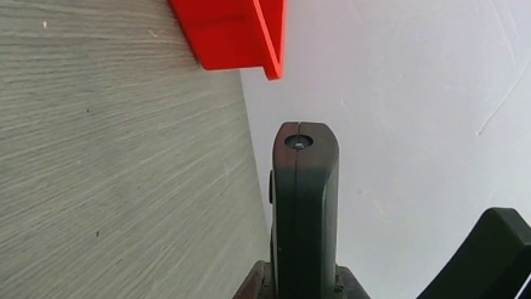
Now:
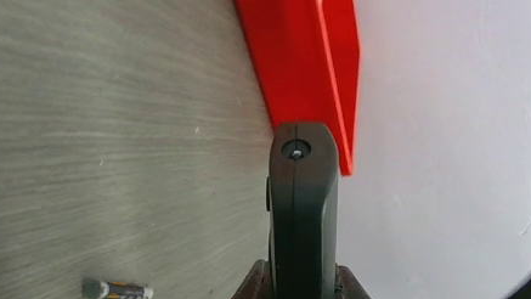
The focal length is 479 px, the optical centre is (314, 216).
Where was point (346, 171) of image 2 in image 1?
[274, 75]
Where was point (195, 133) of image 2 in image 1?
[41, 28]
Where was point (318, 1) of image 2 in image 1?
out of view
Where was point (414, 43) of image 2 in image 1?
out of view
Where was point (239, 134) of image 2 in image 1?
[124, 31]
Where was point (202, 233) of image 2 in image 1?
[73, 163]
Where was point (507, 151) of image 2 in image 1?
[461, 42]
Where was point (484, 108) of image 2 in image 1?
out of view
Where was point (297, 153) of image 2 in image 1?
moved
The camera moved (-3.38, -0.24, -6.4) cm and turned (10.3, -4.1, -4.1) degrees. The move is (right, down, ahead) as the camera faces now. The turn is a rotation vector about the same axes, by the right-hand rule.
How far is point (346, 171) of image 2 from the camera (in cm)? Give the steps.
In image 1: (274, 75)
Lens distortion: small
Corrected for the turn = (274, 75) rotated by (-10.3, 4.1, 4.1) degrees = (316, 164)
Disparity in x = 316 - 346 = -30 px
Pixels from centre = 316 - 314 = 2 px
Depth = (focal length × move right - pixels from centre × move ahead) / disparity = (479 × (-3.38) - 2 × (-6.4)) / (-30) = (-1619.02 - (-12.8)) / (-30) = -1606.22 / (-30) = 53.5 cm
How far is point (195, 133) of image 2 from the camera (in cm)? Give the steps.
In image 1: (41, 28)
Lens distortion: small
Corrected for the turn = (41, 28) rotated by (-10.3, 4.1, 4.1) degrees = (107, 111)
Disparity in x = 107 - 195 = -88 px
Pixels from centre = 107 - 314 = -207 px
Depth = (focal length × move right - pixels from centre × move ahead) / disparity = (479 × (-3.38) - (-207) × (-6.4)) / (-88) = (-1619.02 - 1324.8) / (-88) = -2943.82 / (-88) = 33.5 cm
